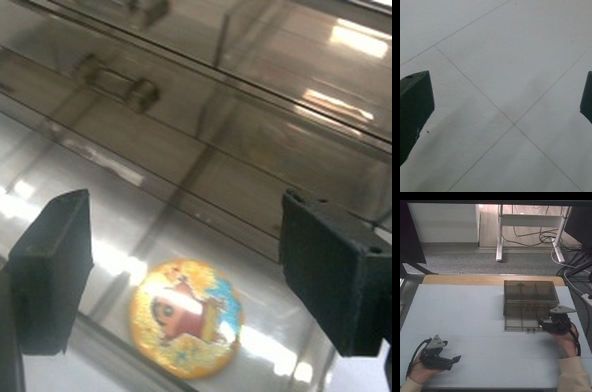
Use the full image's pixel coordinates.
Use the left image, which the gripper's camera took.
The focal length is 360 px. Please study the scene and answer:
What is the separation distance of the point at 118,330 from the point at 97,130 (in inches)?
4.01

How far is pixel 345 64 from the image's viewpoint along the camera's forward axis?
99 mm

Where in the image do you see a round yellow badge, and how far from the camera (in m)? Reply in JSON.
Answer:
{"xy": [185, 317], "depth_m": 0.139}

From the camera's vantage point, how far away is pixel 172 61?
0.121 meters

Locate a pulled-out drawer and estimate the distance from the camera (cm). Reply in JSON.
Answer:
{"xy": [102, 195], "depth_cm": 16.7}

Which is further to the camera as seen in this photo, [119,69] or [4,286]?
[119,69]

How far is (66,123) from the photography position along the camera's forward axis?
18.3 cm

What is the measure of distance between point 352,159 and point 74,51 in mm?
111

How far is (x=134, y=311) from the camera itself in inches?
5.43

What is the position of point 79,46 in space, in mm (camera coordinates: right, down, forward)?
(-46, -59, 136)

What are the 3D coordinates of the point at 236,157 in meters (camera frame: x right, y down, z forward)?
(0.015, -0.015, 0.142)

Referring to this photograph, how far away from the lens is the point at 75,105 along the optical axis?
18.4 centimetres

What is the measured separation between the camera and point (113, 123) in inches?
7.28

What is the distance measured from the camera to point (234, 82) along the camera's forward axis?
0.386 ft

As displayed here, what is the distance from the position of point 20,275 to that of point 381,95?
100 millimetres

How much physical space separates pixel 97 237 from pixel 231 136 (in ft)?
0.239

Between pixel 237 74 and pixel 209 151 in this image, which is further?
pixel 209 151

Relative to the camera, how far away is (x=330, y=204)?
0.311 feet

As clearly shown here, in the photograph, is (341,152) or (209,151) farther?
(209,151)
